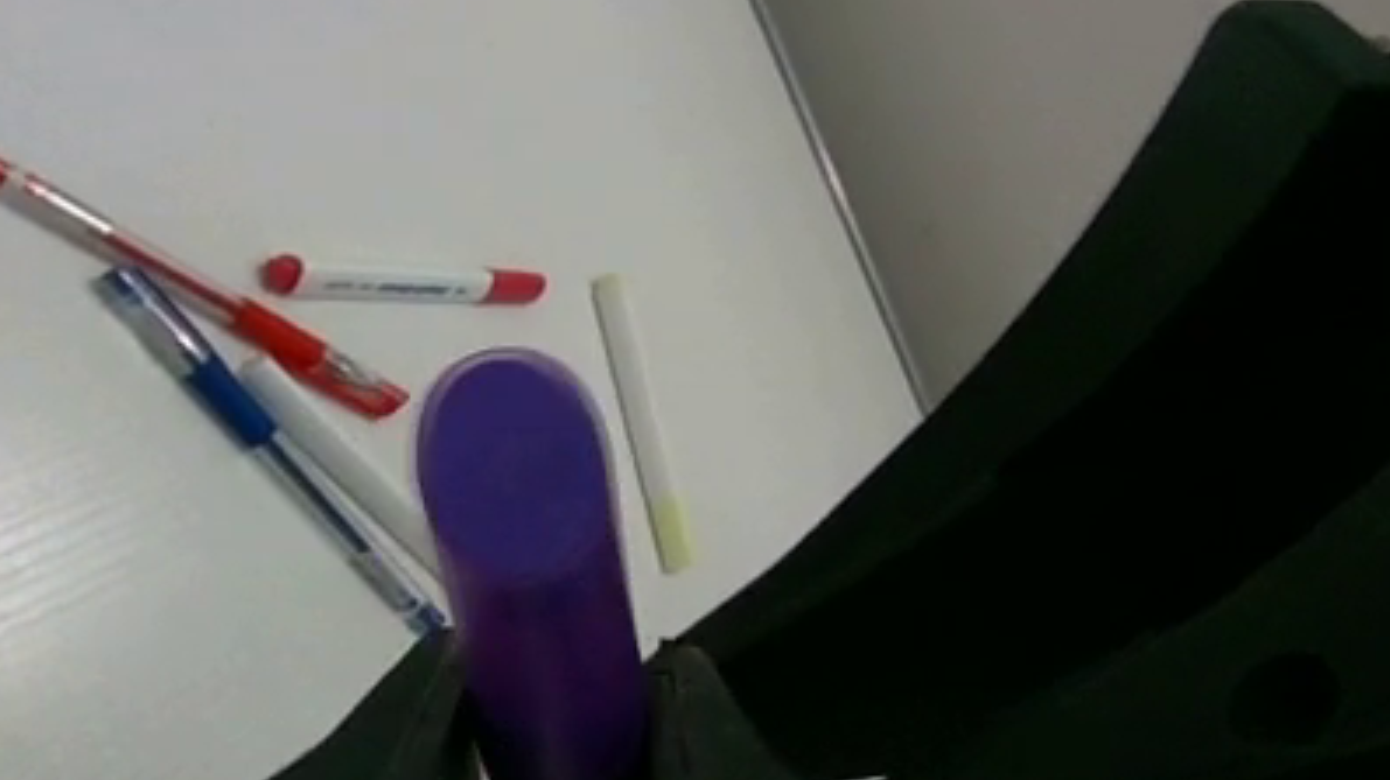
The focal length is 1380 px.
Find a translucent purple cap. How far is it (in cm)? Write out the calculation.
Position in the image: (516, 470)
Edge pixels: (449, 595), (619, 555)
Size in the image = √((619 - 449)² + (595 - 555)²) = 175 px
Physical size ≈ 1.4 cm
Depth = focal length · physical size / size in the image = 1380 · 1.4 / 175 = 11.0 cm
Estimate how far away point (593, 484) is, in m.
0.108
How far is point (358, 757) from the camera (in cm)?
10.5
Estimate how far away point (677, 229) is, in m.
0.614
